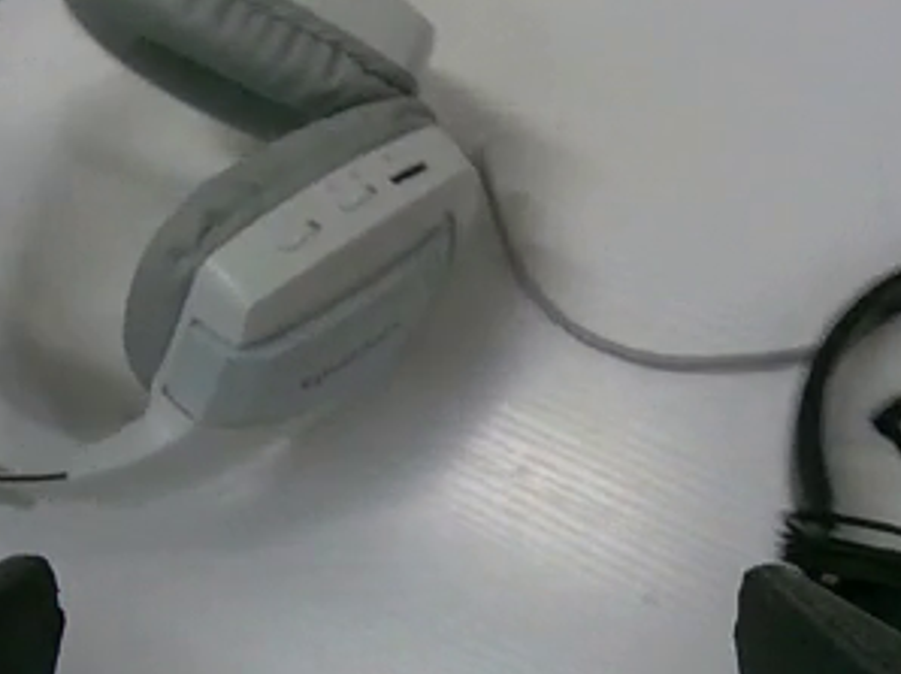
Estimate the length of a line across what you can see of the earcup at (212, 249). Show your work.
True size ≈ 9.4 cm
Opposite edges: (126, 331), (369, 104)
Apparent size = sqrt((369 - 126)^2 + (331 - 104)^2) = 333 px
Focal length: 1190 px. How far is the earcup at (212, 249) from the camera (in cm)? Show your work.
Distance from the camera = focal length * true size / apparent size = 1190 * 9.4 / 333 = 33.6 cm
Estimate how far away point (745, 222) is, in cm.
39.2
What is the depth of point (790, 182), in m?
0.390
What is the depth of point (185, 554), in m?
0.422
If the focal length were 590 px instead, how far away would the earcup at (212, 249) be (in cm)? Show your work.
Distance from the camera = focal length * true size / apparent size = 590 * 9.4 / 333 = 16.7 cm
